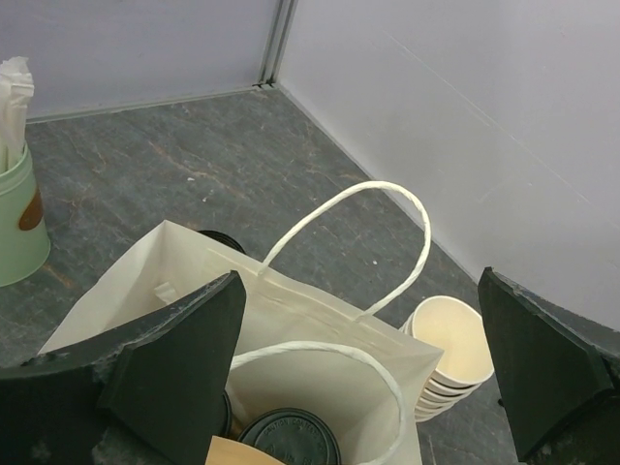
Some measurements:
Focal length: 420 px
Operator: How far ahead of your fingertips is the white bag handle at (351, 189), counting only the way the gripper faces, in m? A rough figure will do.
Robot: 0.11 m.
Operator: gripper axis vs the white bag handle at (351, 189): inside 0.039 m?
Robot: No.
